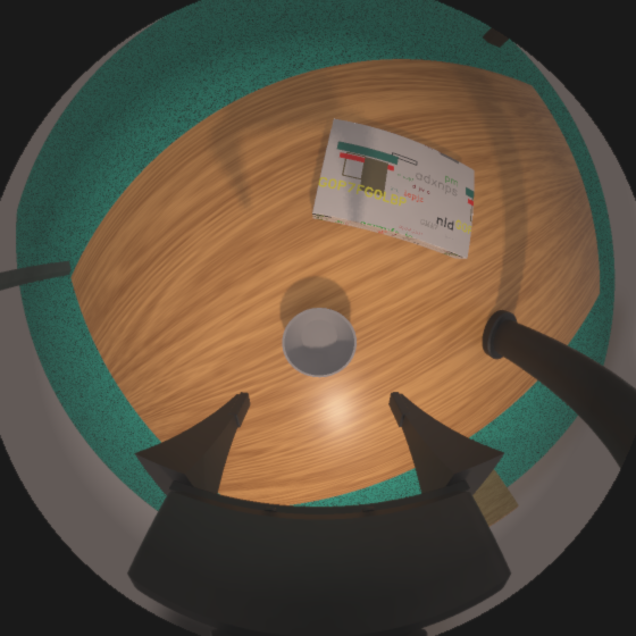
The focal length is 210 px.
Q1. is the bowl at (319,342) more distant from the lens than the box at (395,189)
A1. yes

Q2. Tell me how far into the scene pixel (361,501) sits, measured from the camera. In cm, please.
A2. 133.3 cm

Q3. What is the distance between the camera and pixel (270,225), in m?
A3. 0.249 m

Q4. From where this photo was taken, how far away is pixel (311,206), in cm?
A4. 24.3 cm

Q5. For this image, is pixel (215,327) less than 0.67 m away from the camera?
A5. yes

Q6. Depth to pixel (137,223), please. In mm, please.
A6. 238 mm

